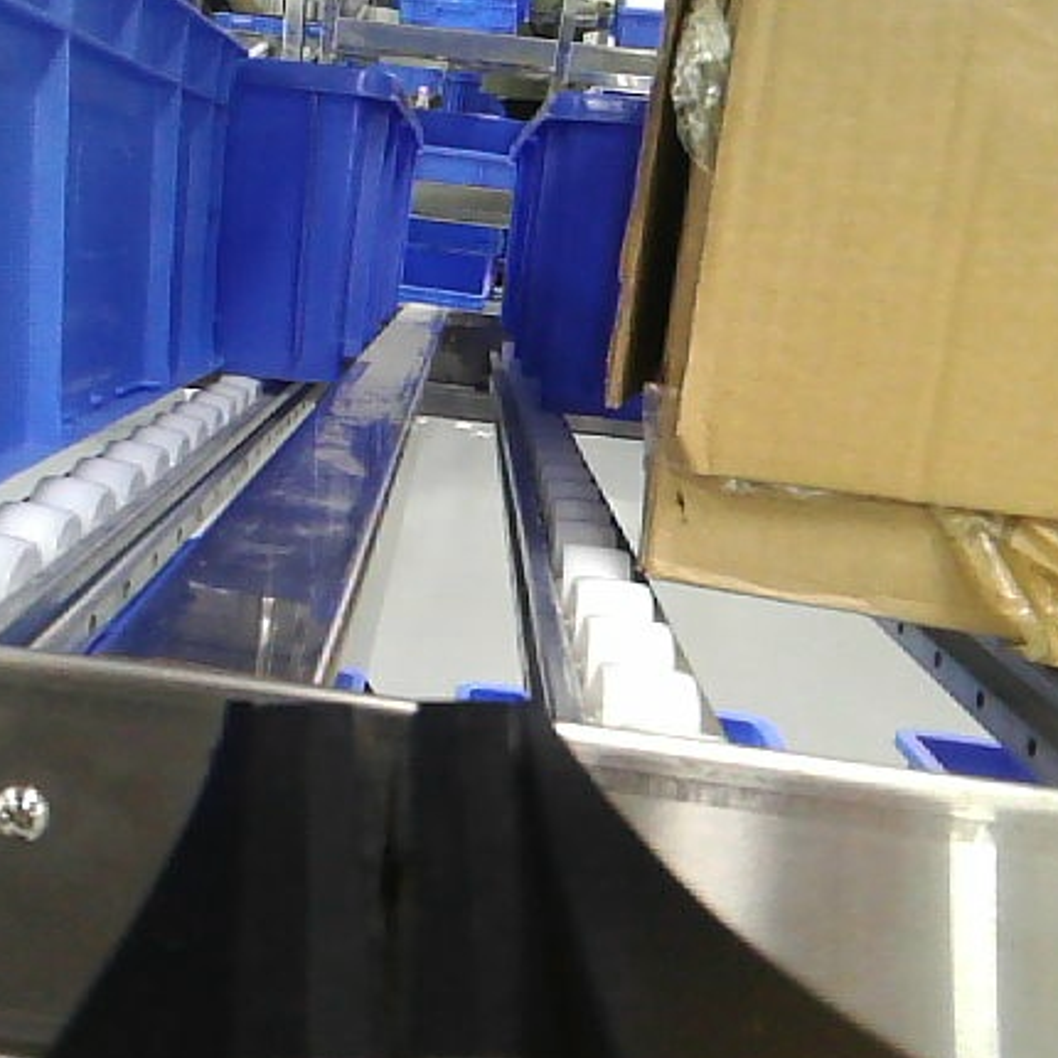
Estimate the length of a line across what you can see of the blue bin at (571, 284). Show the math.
Real span ~ 17.2 cm
Edge pixels: (570, 411), (575, 93)
Span in the image = sqrt((575 - 570)**2 + (411 - 93)**2) = 318 px
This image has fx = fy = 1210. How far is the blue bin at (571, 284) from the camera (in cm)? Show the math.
Depth = focal length * real span / span in the image = 1210 * 17.2 / 318 = 65.4 cm
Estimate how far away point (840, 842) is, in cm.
20.0
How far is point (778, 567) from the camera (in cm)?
35.4
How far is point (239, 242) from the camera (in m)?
0.67
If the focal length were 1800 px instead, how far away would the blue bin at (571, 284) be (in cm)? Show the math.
Depth = focal length * real span / span in the image = 1800 * 17.2 / 318 = 97.4 cm
